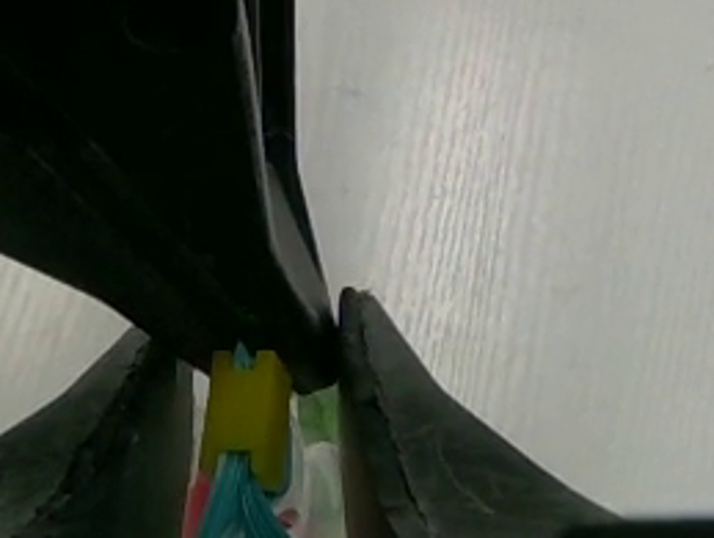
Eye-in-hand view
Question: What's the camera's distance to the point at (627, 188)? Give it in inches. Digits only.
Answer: 12.7

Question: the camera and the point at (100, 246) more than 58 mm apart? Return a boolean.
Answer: True

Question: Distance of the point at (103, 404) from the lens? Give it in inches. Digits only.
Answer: 4.0

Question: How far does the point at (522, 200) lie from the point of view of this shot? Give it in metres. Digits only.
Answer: 0.319

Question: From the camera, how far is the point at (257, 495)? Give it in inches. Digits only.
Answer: 5.0

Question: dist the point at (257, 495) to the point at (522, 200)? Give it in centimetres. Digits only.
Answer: 20.5

